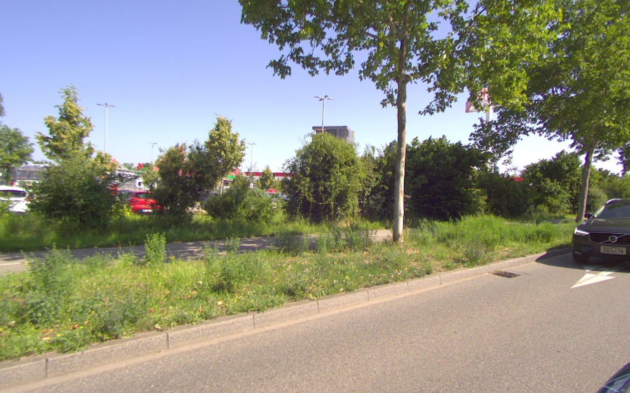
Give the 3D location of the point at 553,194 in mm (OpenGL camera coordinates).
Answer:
(23457, 212, -37448)

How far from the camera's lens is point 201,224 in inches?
627

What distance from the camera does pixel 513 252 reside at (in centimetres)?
949

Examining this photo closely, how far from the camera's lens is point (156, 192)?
13.0m

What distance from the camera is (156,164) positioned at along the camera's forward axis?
1349 cm

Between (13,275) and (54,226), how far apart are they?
608 cm

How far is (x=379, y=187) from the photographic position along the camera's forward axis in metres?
20.0

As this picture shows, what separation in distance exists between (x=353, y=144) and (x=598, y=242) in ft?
34.9

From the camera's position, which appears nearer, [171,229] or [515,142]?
[171,229]

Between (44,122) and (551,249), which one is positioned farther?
(44,122)

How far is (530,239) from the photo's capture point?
480 inches

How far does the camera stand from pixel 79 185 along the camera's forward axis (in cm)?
1167

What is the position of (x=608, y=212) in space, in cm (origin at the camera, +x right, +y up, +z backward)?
(836, -43, -1086)

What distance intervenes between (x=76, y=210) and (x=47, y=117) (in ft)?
28.3

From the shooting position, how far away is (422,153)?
77.3 ft

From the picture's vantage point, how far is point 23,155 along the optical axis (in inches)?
1770

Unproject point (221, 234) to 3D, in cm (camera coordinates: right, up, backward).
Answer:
(-322, -127, -1298)

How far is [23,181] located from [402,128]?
10952 mm

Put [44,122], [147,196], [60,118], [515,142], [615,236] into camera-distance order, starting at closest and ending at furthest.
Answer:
1. [615,236]
2. [147,196]
3. [44,122]
4. [60,118]
5. [515,142]

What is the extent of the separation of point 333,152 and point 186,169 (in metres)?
5.93

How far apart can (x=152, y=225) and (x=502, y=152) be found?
64.4ft

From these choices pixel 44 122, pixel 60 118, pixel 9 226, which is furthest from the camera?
pixel 60 118
